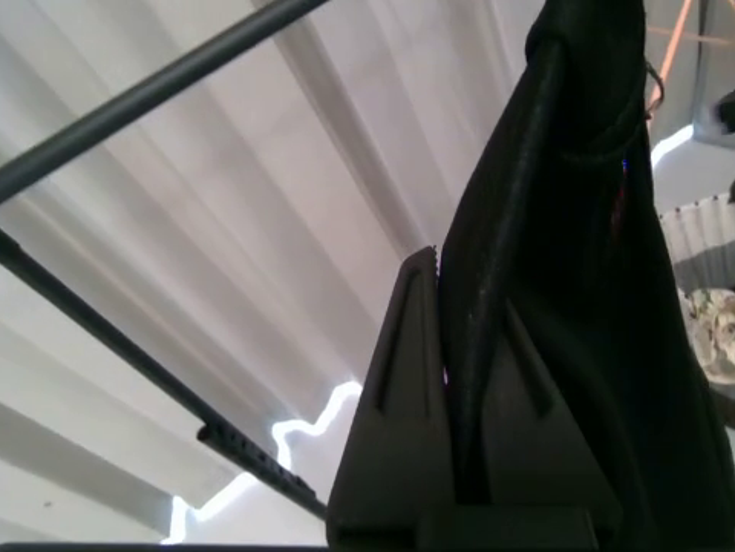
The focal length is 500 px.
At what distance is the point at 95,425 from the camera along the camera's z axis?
108.8 cm

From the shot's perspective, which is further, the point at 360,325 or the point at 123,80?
the point at 360,325

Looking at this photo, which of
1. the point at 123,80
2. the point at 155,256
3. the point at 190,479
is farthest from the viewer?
the point at 190,479

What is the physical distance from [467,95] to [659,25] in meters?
0.650

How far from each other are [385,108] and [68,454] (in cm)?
100.1

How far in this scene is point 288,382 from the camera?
4.310 feet

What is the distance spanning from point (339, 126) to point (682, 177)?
124.1 cm

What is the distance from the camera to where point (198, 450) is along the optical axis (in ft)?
4.145

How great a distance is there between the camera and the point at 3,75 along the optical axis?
0.748 meters

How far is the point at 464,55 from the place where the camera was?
110.0 centimetres

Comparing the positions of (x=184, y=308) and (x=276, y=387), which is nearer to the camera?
(x=184, y=308)

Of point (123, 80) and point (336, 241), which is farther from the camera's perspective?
point (336, 241)

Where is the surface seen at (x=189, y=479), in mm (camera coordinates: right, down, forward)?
(-453, 516, 1287)

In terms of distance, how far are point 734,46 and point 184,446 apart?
1915 mm

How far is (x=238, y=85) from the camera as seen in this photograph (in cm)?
89.8

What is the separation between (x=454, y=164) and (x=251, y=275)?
1.820 feet

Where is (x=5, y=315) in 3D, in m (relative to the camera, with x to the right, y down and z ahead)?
(-0.626, 0.068, 0.893)

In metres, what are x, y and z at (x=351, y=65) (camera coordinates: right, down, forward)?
(-0.032, -0.416, 0.988)

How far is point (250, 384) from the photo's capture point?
1.263 metres

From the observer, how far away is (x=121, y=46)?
0.791m

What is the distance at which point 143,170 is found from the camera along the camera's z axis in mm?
908

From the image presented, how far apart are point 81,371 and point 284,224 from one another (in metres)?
0.493

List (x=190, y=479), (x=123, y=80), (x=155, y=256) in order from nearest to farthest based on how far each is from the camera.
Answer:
(x=123, y=80)
(x=155, y=256)
(x=190, y=479)
